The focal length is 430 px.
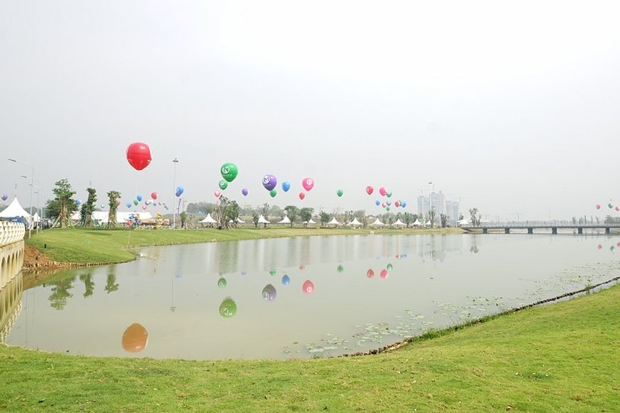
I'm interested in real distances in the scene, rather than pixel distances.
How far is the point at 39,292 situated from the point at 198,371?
2060 centimetres

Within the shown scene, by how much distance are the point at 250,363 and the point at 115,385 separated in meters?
3.34

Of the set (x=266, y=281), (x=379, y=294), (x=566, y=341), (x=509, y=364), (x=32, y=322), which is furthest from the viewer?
(x=266, y=281)

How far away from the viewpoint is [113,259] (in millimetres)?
38940

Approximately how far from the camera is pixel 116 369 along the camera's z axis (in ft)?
28.0

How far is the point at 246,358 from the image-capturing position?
12301mm

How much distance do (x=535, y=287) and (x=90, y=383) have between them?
25563mm

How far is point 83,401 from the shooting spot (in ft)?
21.9

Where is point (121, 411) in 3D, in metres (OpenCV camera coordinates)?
(-2.84, 3.10, 6.34)

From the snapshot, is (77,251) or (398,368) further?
(77,251)

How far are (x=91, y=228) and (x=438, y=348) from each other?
6352cm

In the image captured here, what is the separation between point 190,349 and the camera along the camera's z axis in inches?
533

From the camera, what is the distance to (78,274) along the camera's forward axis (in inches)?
1245

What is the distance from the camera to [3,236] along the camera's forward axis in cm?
2371

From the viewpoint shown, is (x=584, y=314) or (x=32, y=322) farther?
(x=32, y=322)

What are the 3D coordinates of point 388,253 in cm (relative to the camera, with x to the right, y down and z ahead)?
(980, 598, 5359)

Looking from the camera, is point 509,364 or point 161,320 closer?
point 509,364

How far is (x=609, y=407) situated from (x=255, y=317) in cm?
1385

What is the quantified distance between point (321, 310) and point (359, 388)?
12.1m

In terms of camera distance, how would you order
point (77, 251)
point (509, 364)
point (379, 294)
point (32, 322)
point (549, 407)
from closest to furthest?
point (549, 407)
point (509, 364)
point (32, 322)
point (379, 294)
point (77, 251)

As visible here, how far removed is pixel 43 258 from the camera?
3517cm

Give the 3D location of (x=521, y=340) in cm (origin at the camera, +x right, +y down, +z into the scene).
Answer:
(561, 358, 1132)

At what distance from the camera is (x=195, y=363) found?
32.8 ft
